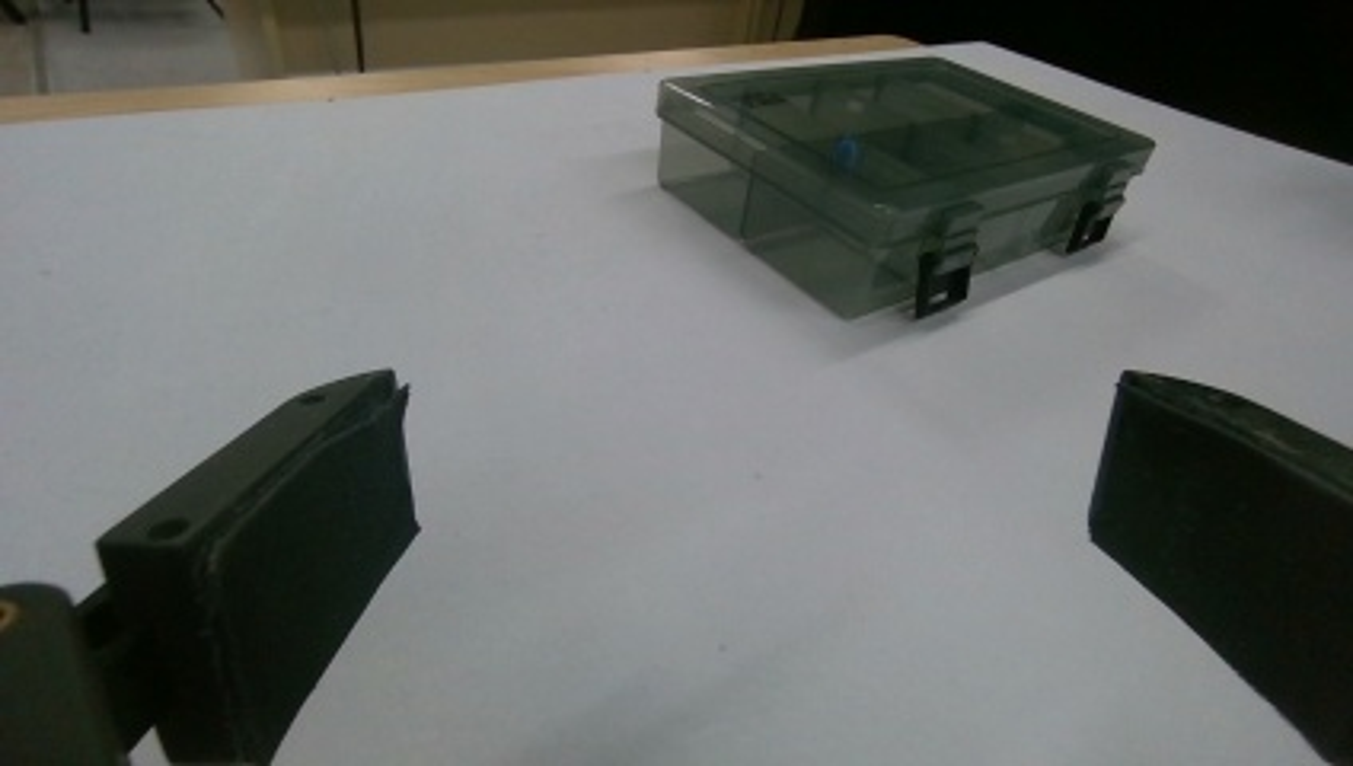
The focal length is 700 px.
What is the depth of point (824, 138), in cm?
28.6
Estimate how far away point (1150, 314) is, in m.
0.292
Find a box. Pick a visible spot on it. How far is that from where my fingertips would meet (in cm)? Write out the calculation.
Where the fingertips would meet: at (738, 395), depth ≈ 11.2 cm
Box: at (875, 135), depth ≈ 30.2 cm
Ahead = object depth − fingertip depth = 30.2 − 11.2 = 19.0 cm
Right of the fingertips ≈ 7.7 cm
Down from the fingertips ≈ -11.0 cm
Total distance = √(ahead² + right² + down²) = √(19.0² + 7.7² + (-11.0)²) = 23.3 cm
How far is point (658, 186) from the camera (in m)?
0.326
